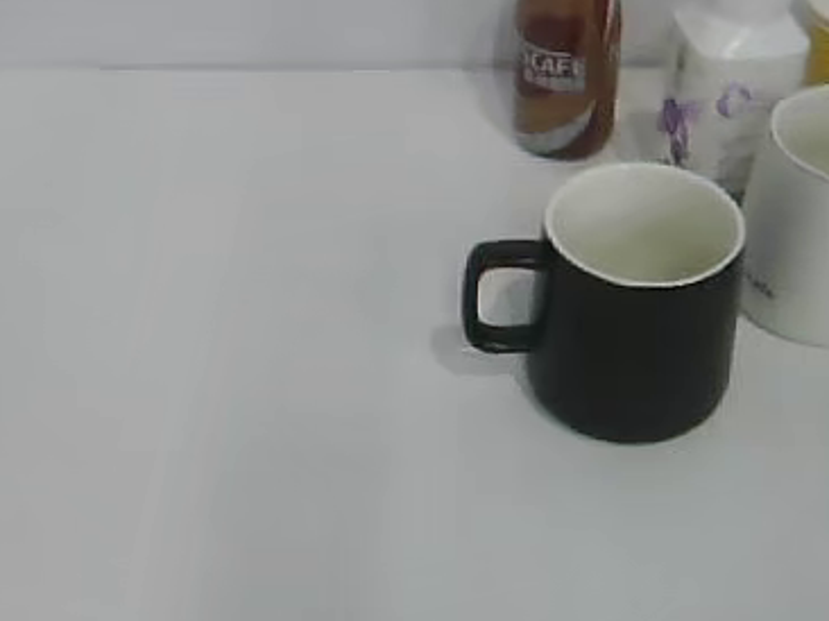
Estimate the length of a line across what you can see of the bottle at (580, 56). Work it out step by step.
True size ≈ 5.0 cm
Opposite edges: (518, 55), (616, 57)
Size in pixels = √((616 − 518)² + (57 − 55)²) = 98 px
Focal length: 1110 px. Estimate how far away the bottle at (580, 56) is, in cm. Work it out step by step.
Distance from the camera = focal length × true size / size in pixels = 1110 × 5.0 / 98 = 56.6 cm
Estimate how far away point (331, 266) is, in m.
0.543
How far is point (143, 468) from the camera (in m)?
0.449
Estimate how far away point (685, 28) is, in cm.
53.0
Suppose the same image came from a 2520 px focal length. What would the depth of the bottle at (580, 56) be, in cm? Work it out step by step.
Distance from the camera = focal length × true size / size in pixels = 2520 × 5.0 / 98 = 128.6 cm
